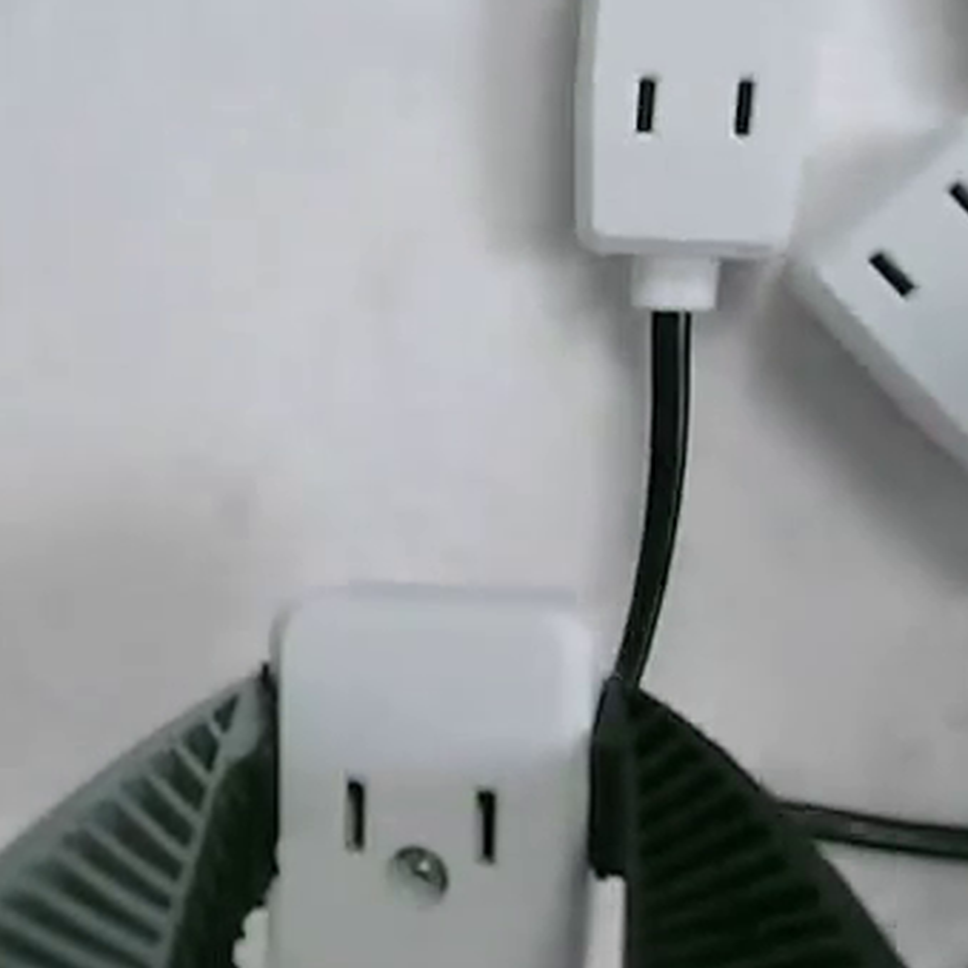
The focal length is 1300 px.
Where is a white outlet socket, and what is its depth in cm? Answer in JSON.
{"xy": [432, 909], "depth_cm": 12.3}
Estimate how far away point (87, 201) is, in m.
0.168
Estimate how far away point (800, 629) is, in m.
0.173
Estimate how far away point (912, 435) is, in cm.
16.6
